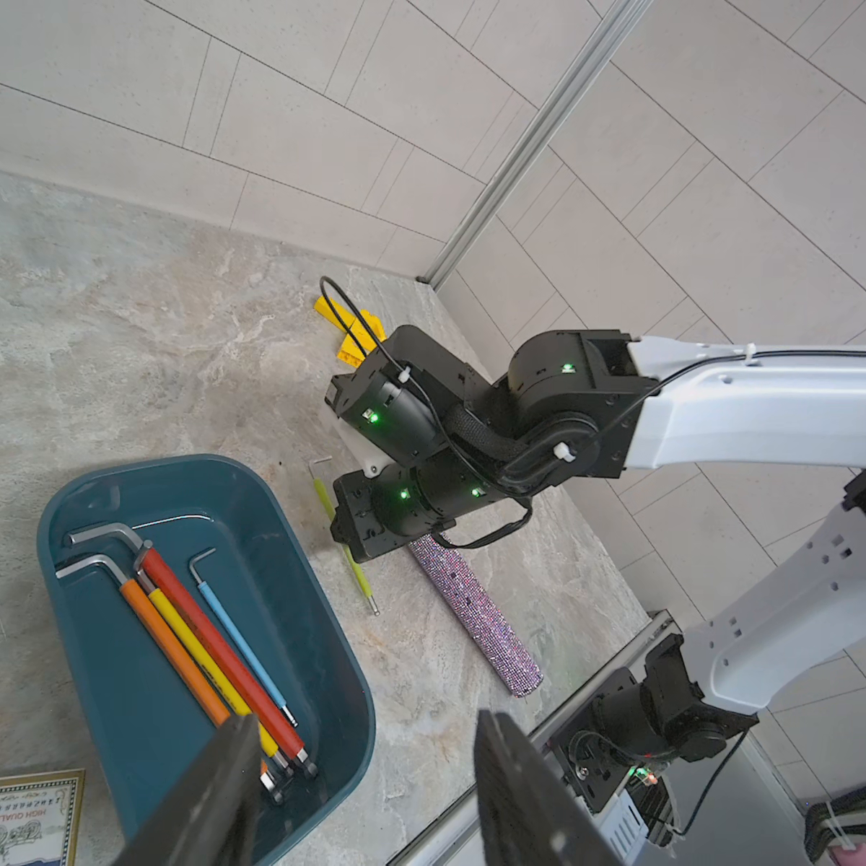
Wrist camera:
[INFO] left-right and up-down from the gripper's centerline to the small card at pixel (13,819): left: 18.0 cm; down: 17.4 cm
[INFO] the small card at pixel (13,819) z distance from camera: 24.0 cm
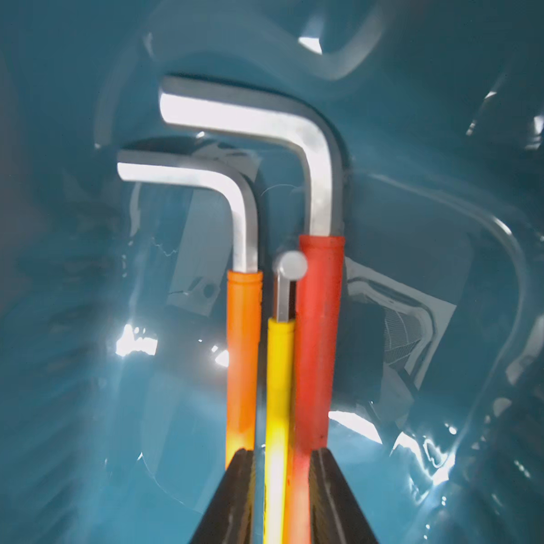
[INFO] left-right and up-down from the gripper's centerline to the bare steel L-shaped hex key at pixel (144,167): left: 3.8 cm; up: 7.8 cm
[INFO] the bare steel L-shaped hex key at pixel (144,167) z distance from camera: 8.1 cm
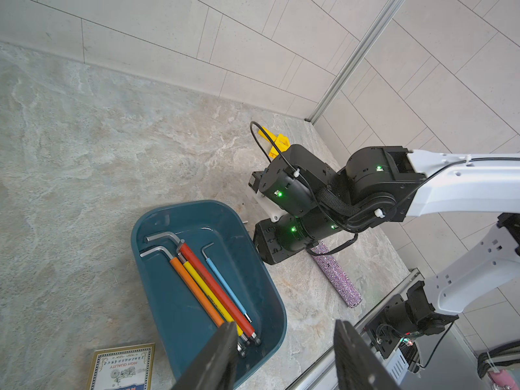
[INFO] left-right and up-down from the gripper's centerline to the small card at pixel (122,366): left: 18.3 cm; down: 16.9 cm
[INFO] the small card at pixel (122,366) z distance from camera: 23.8 cm
